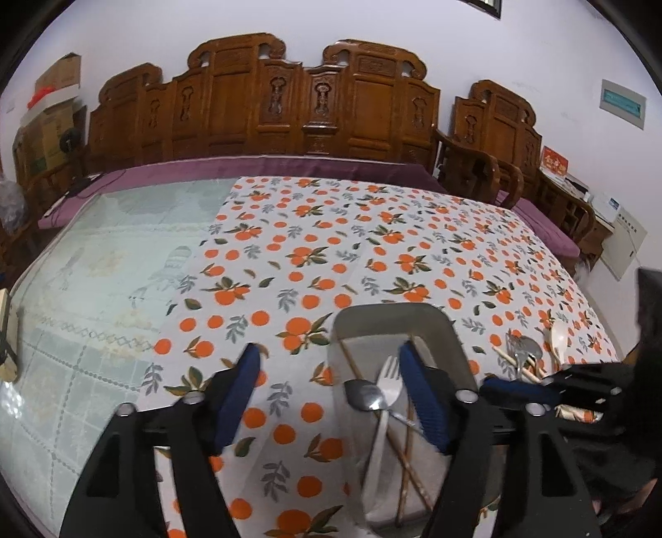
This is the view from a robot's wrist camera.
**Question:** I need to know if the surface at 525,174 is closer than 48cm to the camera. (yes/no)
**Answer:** No.

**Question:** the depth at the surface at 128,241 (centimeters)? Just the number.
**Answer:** 37

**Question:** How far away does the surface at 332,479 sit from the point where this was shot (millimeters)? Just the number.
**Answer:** 167

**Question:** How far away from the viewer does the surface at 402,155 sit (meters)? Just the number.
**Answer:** 1.13

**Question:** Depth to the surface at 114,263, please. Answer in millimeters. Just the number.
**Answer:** 326

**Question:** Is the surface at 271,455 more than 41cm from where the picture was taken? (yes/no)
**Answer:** No.

